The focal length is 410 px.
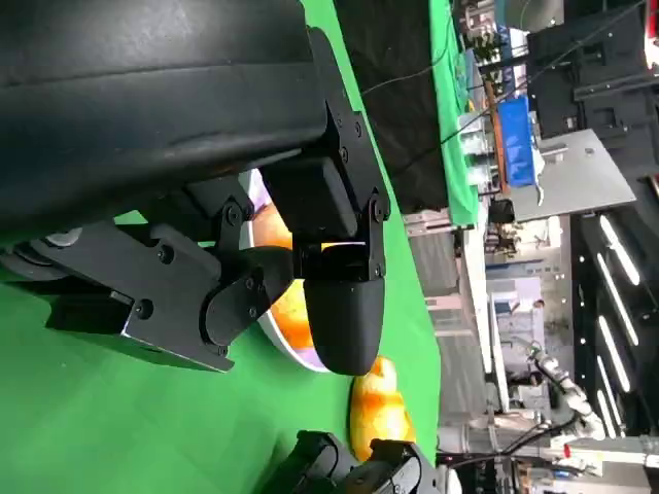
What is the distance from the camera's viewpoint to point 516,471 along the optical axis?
263.3cm

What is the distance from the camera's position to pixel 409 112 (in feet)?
3.290

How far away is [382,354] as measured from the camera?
493 mm

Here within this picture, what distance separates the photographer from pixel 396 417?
366 millimetres

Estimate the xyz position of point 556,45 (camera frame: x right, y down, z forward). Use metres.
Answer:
(1.295, -1.192, 2.345)

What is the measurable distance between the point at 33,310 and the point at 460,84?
48.47 inches

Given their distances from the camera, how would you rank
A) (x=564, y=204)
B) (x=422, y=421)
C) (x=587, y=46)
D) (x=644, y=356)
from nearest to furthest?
(x=422, y=421), (x=564, y=204), (x=587, y=46), (x=644, y=356)

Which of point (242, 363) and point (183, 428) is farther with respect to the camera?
point (242, 363)

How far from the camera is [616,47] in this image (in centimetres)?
216.7

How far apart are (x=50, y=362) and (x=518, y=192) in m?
1.496

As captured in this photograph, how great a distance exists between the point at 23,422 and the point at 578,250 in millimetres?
5130

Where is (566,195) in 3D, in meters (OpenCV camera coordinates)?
(0.810, -0.188, 1.408)

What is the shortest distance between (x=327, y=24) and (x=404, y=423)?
0.449m

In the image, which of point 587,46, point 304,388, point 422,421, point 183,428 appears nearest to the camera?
point 183,428

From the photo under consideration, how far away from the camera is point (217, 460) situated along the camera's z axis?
214 millimetres

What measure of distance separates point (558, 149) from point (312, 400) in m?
1.665

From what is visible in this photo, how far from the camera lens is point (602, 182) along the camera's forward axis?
1400 mm

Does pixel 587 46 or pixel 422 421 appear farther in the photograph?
pixel 587 46

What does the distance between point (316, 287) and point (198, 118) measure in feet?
0.278

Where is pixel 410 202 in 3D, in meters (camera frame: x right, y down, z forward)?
(0.211, -0.131, 1.144)

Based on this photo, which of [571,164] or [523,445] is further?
[523,445]

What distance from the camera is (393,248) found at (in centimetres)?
61.2

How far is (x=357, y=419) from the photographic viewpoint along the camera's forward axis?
0.364 m
